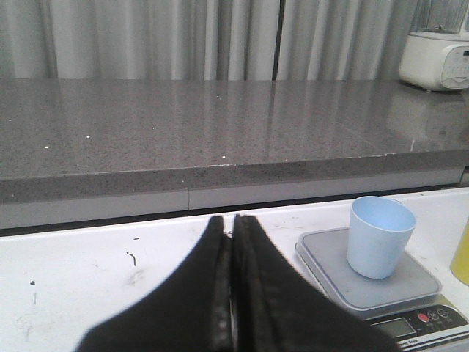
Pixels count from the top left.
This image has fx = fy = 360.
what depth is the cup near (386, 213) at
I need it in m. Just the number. 0.466
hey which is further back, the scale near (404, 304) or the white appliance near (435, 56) white appliance
